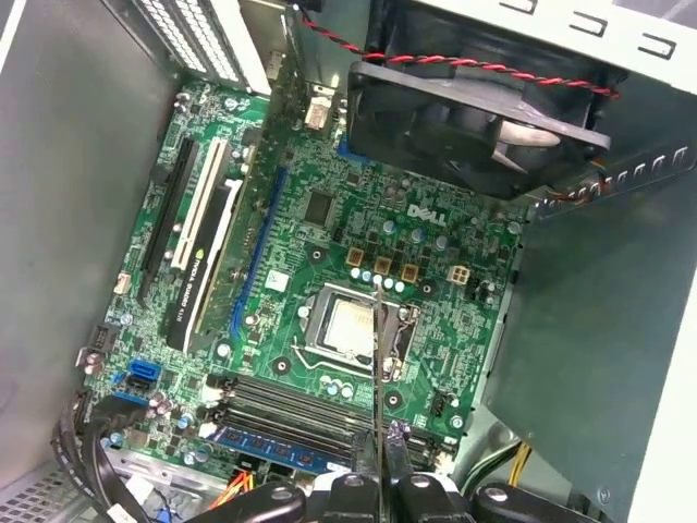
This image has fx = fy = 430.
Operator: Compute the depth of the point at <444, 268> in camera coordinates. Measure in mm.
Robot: 281 millimetres
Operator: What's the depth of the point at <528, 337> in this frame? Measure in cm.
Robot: 24.8 centimetres
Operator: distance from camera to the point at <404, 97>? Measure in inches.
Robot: 6.4 inches
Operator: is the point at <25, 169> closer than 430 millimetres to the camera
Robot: yes
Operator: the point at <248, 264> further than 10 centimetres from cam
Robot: yes
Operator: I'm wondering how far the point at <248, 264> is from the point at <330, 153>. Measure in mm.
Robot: 90 millimetres
